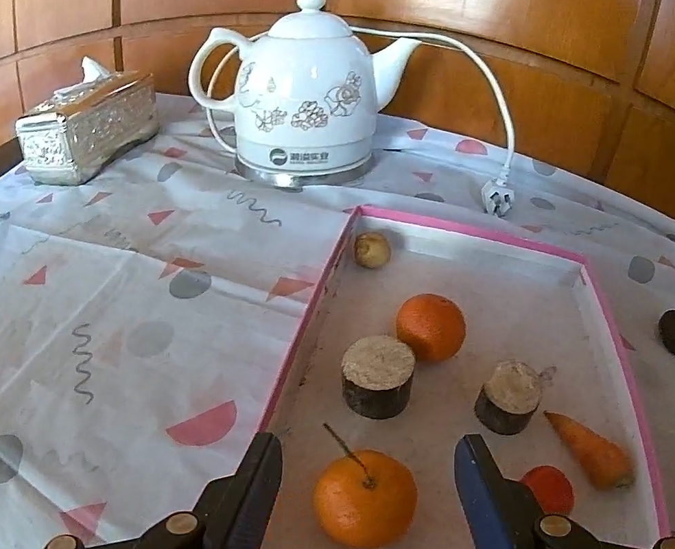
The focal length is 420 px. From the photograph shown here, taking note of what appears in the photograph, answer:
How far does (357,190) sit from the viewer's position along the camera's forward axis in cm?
37.8

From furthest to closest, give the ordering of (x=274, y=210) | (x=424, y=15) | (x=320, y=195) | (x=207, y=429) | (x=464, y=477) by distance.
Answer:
(x=424, y=15) → (x=320, y=195) → (x=274, y=210) → (x=207, y=429) → (x=464, y=477)

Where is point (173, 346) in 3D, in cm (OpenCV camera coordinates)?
(-9.8, 4.1, 23.4)

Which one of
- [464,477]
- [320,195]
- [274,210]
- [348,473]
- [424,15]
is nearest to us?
[464,477]

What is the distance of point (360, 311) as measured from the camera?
10.31 inches

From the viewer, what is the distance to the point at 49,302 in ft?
0.856

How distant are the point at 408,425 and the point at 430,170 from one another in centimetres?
33.1

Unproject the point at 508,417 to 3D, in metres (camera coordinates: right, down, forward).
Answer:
(0.081, 0.066, 0.180)

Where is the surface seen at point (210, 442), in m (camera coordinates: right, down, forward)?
(-0.062, 0.079, 0.184)

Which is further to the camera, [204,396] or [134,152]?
[134,152]

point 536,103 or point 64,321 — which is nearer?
point 64,321

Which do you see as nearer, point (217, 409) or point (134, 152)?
point (217, 409)

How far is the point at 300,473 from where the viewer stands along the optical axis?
0.567 ft

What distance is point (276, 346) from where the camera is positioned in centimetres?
23.8

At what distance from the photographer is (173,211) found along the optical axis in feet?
1.186

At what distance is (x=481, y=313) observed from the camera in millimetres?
268

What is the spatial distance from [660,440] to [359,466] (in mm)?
204

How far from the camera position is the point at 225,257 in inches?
11.98

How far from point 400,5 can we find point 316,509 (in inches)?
20.29

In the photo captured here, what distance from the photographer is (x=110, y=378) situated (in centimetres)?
21.2

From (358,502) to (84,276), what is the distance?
26.8cm

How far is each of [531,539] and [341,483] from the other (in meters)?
0.087

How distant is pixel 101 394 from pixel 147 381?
2.9cm
